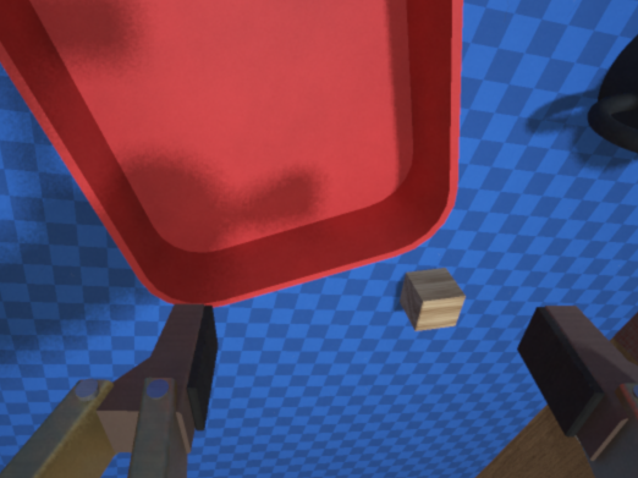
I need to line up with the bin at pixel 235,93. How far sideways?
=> 2.0 inches left.
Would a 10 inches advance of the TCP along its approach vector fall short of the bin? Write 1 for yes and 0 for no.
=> 0
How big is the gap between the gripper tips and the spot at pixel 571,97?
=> 9.4 inches.
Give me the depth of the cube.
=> 12.0 inches.
